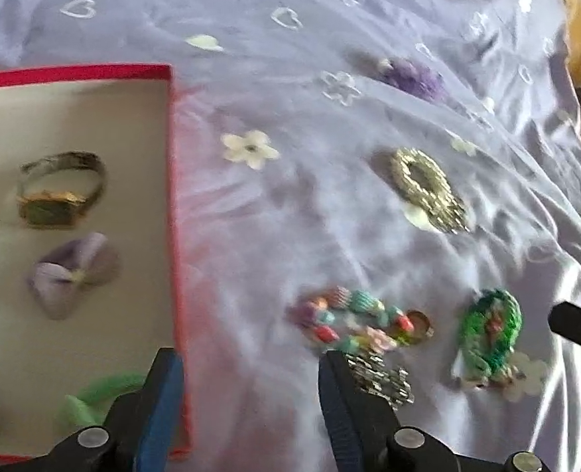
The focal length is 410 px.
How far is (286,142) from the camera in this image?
1.048 feet

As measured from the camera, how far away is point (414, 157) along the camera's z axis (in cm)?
35.5

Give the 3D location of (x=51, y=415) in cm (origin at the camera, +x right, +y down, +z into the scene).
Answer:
(-10.7, 8.1, 14.9)

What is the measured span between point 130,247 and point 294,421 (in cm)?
12.9

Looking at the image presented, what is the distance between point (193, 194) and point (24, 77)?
0.19m

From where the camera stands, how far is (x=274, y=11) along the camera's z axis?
45.7 cm

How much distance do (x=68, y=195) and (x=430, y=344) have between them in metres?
0.23

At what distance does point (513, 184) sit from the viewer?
0.39m

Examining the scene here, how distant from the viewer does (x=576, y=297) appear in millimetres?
317

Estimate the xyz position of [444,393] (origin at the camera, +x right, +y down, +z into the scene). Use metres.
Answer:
(0.092, 0.090, 0.215)

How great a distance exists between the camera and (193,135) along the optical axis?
297mm

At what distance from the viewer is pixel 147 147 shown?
0.27 m

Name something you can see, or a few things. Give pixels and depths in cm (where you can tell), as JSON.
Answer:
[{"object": "green hair tie", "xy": [101, 396]}, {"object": "lilac bow", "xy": [75, 273], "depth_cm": 18.7}, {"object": "watch", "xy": [62, 197], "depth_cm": 20.3}, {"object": "red tray", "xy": [174, 219]}]

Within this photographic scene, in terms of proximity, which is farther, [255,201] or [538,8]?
[538,8]

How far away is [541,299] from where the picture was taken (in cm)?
28.7

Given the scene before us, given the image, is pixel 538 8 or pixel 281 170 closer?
pixel 281 170

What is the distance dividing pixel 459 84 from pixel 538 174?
202 millimetres

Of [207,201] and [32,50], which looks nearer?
[207,201]
